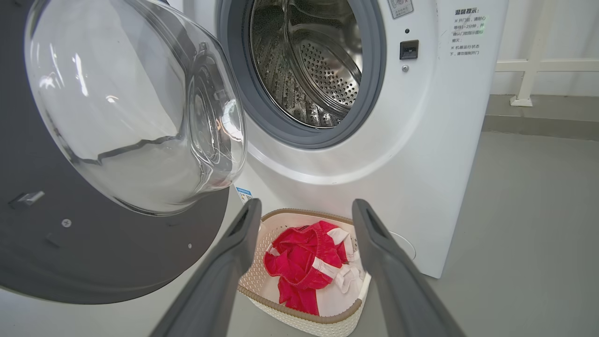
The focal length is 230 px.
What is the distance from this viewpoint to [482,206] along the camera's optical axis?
2.032 feet

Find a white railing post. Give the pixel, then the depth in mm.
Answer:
(528, 79), 820 mm

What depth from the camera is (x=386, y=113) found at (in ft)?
1.159

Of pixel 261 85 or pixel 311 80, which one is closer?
pixel 261 85

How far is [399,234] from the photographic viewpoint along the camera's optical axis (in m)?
0.452

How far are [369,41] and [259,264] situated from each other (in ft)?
1.647

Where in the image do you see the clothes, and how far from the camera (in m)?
(300, 262), 0.480 m

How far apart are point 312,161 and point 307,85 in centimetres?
33.8

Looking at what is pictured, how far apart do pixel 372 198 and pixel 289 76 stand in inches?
17.97

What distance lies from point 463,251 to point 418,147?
1.196 feet

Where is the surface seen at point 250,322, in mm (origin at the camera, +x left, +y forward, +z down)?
(108, 505, 348)

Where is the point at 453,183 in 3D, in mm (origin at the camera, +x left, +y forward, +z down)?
(-230, 339, 25)

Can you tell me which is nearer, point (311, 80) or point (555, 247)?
point (555, 247)

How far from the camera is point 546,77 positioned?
84.9 centimetres

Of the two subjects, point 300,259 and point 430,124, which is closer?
point 430,124

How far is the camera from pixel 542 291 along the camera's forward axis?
1.384 feet

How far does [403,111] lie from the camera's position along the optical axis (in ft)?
1.099

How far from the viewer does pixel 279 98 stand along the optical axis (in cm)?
67.1

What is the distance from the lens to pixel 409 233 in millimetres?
440
